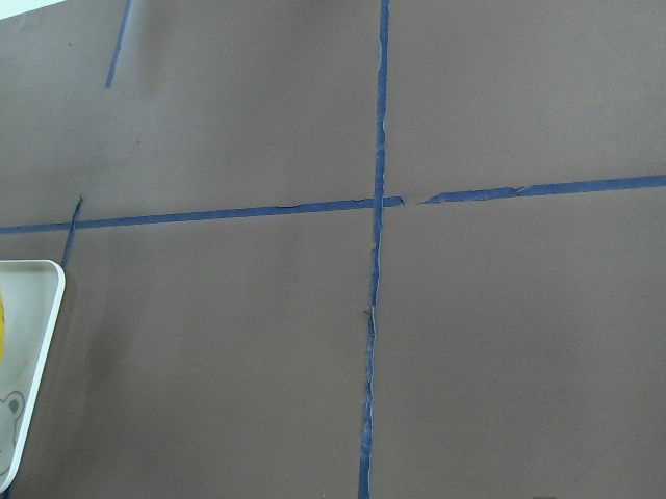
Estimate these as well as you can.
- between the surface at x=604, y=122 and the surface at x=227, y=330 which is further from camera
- The surface at x=227, y=330.
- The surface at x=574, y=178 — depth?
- 16.4 in.
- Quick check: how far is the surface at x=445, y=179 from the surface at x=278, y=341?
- 8.8 in.
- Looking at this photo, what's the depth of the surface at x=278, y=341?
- 18.3 in.
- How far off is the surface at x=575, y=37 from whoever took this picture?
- 18.0 in.
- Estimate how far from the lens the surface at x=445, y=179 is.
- 18.0 in.
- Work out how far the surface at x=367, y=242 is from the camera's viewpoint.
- 18.3 in.
